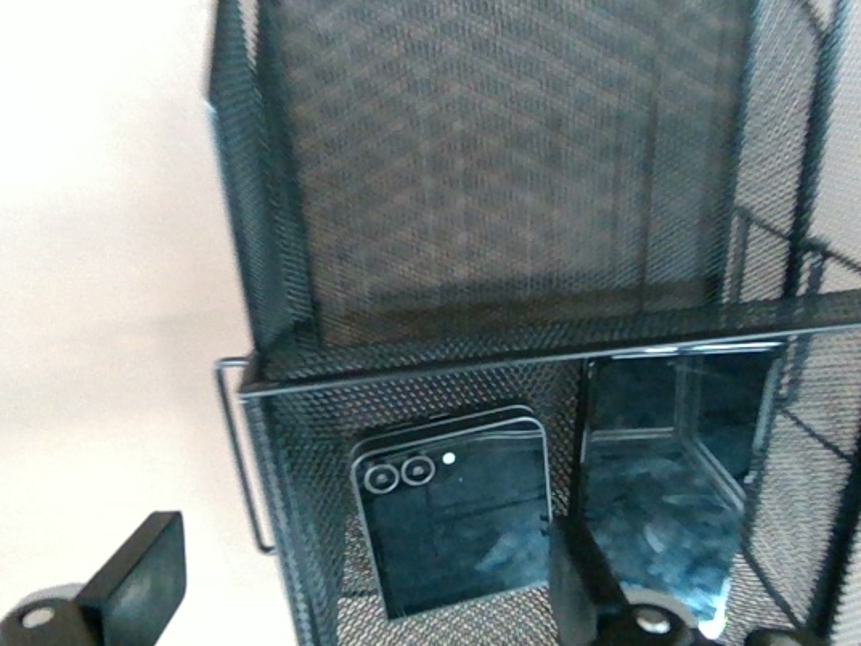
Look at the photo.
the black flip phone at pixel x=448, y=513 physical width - 7 centimetres
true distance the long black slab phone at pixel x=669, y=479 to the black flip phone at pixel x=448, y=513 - 9 centimetres
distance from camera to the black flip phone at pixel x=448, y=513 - 23 centimetres
